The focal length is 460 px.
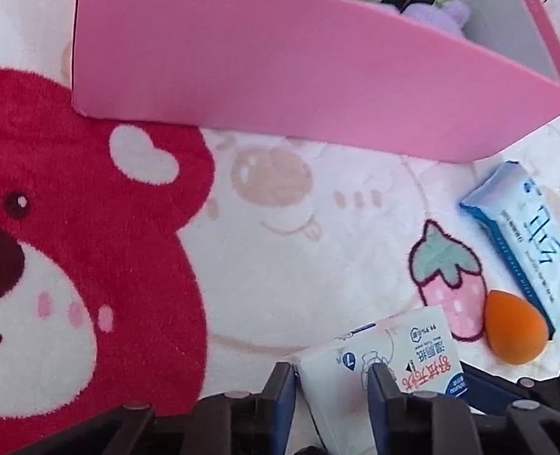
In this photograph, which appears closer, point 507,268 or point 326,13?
point 326,13

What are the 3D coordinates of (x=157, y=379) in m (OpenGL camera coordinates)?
(-0.056, -0.067, -0.195)

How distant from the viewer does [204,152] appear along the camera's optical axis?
250 mm

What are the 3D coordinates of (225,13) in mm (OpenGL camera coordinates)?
(-23, 86, -172)

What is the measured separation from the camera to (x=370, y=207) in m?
0.279

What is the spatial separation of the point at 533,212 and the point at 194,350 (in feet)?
0.848

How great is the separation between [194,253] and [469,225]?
0.192 meters

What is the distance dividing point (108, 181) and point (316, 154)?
4.89 inches

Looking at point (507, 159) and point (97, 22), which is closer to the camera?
point (97, 22)

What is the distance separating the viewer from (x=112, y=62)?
190 millimetres

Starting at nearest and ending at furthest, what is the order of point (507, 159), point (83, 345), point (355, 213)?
point (83, 345) → point (355, 213) → point (507, 159)

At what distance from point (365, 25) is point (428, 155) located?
0.475 feet

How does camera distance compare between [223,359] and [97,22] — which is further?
[223,359]

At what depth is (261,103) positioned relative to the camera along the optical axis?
0.780 feet

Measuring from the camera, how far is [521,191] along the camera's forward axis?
1.001 feet

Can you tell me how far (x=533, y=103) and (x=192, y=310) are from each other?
22.7 centimetres

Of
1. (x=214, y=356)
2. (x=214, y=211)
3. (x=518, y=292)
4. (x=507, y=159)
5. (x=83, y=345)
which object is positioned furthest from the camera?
(x=507, y=159)

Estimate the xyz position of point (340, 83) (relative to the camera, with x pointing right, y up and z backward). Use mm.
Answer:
(29, 73, -225)

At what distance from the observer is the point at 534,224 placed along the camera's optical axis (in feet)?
1.006

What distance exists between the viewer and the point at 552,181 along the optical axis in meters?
0.370

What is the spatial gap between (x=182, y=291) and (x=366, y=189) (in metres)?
0.132

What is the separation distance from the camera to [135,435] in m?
0.080

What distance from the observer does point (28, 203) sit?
199 mm
